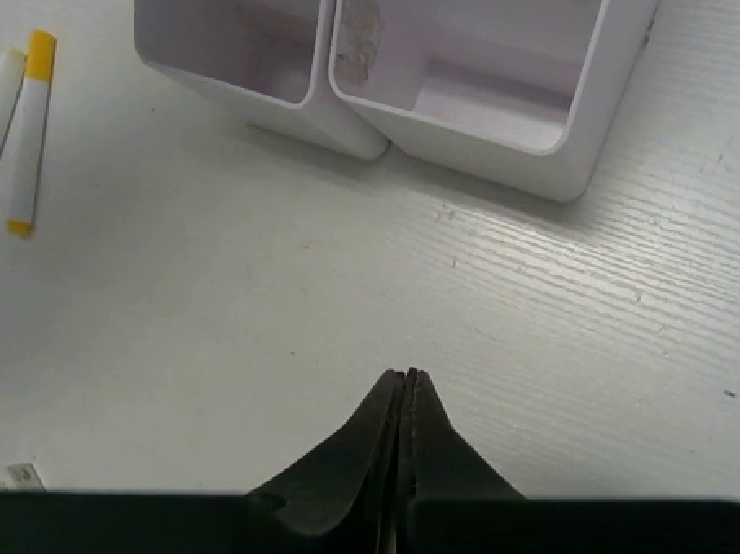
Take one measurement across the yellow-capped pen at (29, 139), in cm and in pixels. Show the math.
Actual span: about 12.3 cm
Edges: (18, 233), (43, 31)
Apparent span = sqrt((43 - 18)^2 + (233 - 31)^2) = 204 px
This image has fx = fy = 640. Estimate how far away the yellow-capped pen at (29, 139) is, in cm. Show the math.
Depth = focal length * actual span / apparent span = 640 * 12.3 / 204 = 38.6 cm
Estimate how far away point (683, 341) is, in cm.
25.8
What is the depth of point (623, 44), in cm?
23.6
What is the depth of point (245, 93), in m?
0.251
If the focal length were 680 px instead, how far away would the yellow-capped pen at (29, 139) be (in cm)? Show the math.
Depth = focal length * actual span / apparent span = 680 * 12.3 / 204 = 41.0 cm
